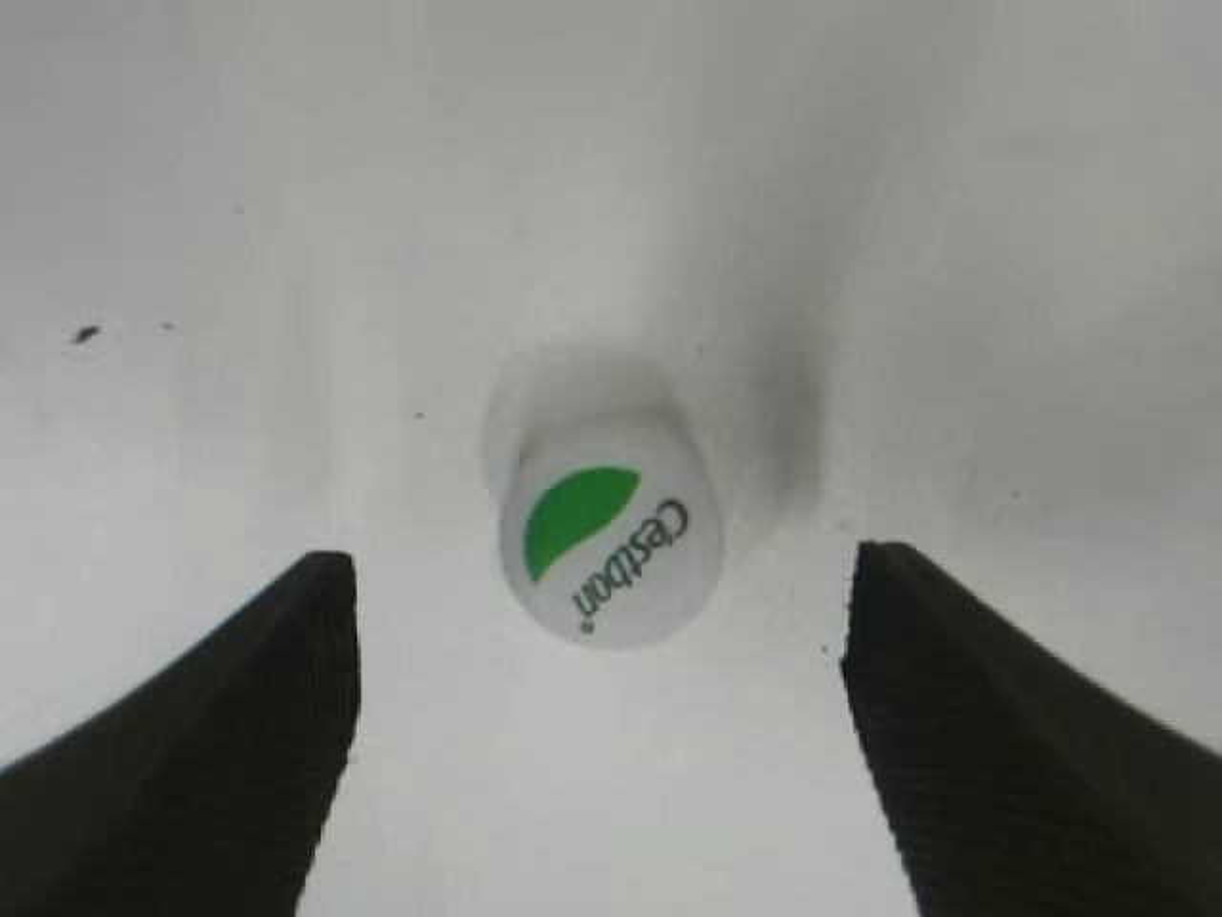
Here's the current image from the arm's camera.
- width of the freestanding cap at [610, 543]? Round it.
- About 1 inch.
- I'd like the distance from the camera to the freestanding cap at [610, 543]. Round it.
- About 5 inches.
